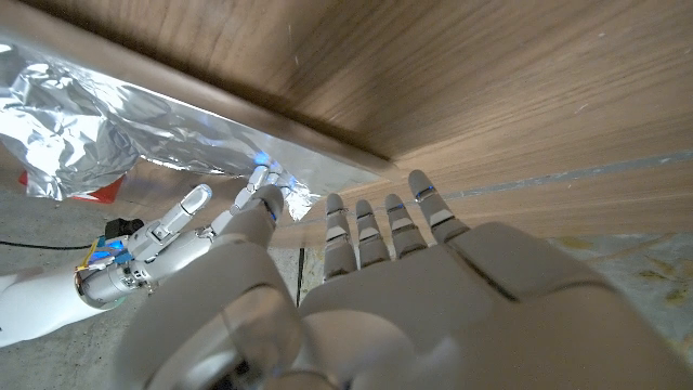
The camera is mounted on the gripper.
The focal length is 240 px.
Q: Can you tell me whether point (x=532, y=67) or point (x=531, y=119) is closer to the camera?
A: point (x=532, y=67)
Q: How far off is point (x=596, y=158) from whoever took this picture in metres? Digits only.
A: 0.200
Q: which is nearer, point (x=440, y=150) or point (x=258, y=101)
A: point (x=258, y=101)
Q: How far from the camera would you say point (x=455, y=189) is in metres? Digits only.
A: 0.284
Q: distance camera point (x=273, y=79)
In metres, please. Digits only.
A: 0.159
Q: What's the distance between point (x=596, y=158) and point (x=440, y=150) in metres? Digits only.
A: 0.125
